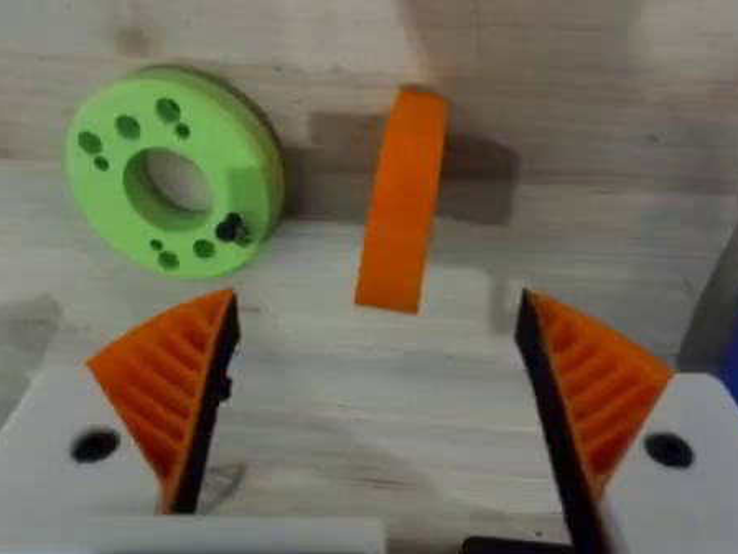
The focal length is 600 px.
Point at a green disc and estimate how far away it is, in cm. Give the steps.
Position in the image: (163, 109)
Endpoints: (81, 107), (268, 236)
Span in the image = sqrt((268 - 81)^2 + (236 - 107)^2) = 227 px
Real span: about 8.8 cm
Depth = focal length * real span / span in the image = 600 * 8.8 / 227 = 23.3 cm
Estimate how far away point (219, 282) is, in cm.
29.8
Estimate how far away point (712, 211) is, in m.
0.248
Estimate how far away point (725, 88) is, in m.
0.222
